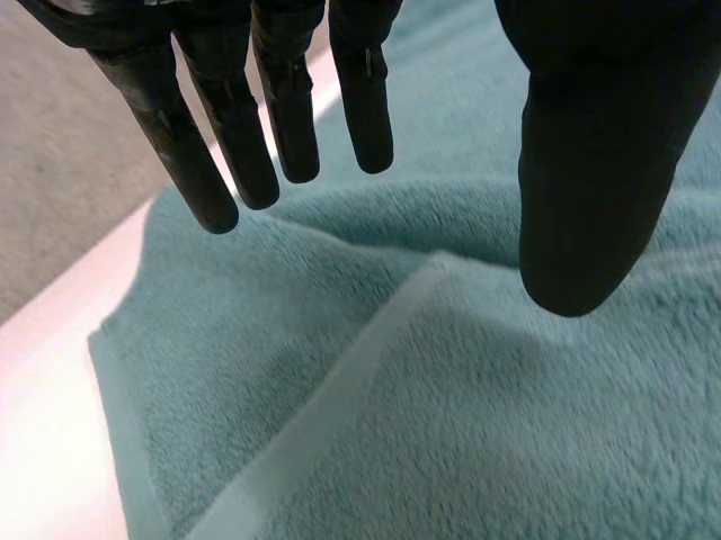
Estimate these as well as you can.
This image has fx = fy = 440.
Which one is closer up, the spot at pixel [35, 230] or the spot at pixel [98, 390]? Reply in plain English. The spot at pixel [98, 390], by the look of it.
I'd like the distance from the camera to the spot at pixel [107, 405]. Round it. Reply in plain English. It's 28 centimetres away.
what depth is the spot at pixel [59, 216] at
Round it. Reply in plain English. Roughly 51 centimetres.
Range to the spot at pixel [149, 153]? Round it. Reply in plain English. That's 56 centimetres.
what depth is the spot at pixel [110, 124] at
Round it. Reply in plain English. 53 centimetres from the camera.
